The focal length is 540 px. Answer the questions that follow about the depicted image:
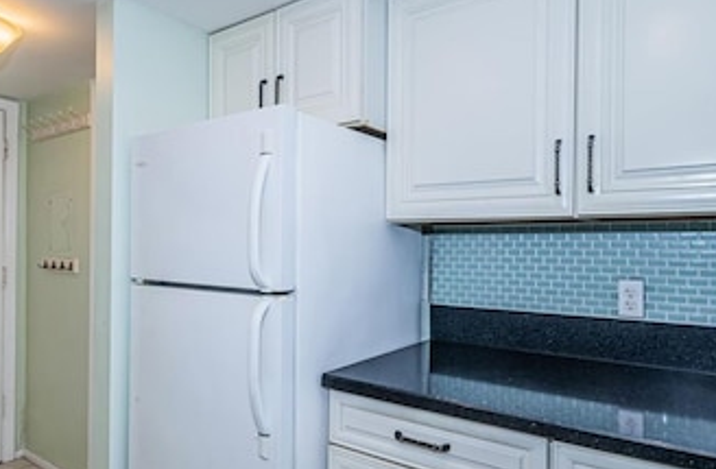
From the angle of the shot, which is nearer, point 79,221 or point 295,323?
point 295,323

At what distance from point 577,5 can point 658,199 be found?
1.84 feet

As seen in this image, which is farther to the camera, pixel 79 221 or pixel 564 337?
pixel 79 221

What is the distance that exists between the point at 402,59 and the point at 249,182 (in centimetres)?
66

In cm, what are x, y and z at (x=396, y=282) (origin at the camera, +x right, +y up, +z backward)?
(14, -17, -186)

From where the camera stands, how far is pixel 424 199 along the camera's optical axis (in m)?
1.69

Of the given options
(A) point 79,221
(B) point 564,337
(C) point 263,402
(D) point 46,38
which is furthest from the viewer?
(A) point 79,221

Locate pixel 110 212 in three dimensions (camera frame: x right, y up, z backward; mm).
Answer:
(-842, 74, -1891)

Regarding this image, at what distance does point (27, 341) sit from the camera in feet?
10.8

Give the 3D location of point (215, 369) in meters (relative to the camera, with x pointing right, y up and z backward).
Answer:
(-0.40, -0.39, -1.56)

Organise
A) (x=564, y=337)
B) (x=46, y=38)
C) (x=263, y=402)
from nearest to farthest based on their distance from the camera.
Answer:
(x=263, y=402), (x=564, y=337), (x=46, y=38)

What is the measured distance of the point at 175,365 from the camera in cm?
169

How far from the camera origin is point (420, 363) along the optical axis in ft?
5.40

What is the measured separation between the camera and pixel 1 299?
10.5 feet

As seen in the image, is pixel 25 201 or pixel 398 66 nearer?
pixel 398 66

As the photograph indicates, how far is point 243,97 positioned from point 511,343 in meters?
1.32

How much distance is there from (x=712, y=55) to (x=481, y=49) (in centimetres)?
60

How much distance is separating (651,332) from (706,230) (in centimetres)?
33

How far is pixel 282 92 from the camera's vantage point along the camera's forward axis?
1876 millimetres

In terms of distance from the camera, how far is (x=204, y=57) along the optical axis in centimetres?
216

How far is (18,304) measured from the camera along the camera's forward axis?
10.8ft

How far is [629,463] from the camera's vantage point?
1028 mm

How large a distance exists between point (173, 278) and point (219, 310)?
25cm
